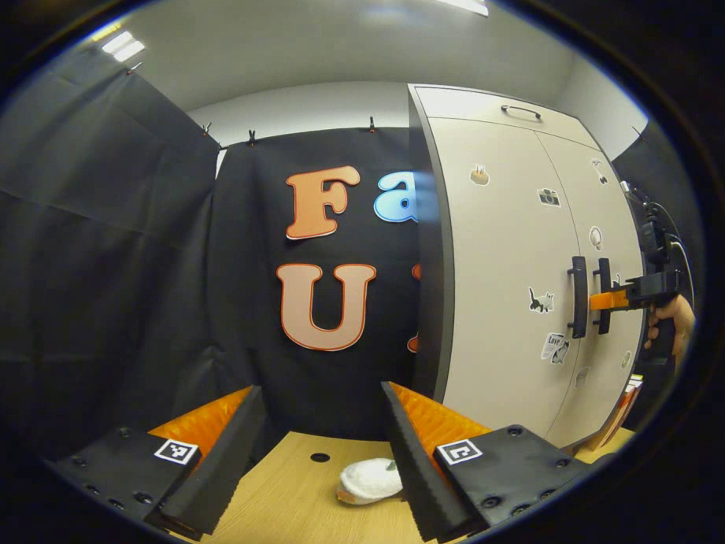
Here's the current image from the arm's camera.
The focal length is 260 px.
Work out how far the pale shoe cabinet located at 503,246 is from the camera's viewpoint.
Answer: 13.9 in
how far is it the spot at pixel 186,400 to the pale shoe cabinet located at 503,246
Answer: 34.0 in
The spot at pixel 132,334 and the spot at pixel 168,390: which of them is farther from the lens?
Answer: The spot at pixel 168,390
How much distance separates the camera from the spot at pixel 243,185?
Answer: 32.6 in
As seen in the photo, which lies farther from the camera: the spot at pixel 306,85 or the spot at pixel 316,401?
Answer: The spot at pixel 306,85
